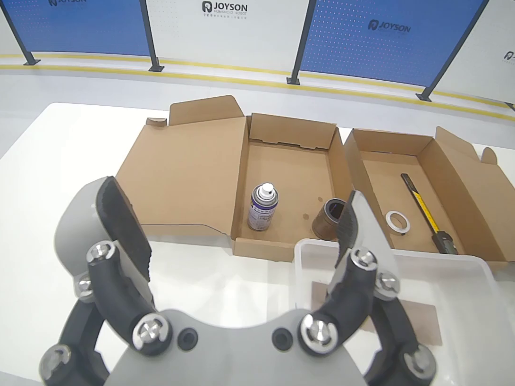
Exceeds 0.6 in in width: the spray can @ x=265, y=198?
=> Yes.
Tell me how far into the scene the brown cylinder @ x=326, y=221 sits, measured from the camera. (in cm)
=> 38.4 cm.
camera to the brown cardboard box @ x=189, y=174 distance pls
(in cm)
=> 45.0 cm.
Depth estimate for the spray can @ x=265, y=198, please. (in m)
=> 0.350 m.
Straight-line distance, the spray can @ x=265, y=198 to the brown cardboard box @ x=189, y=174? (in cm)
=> 17.4 cm.
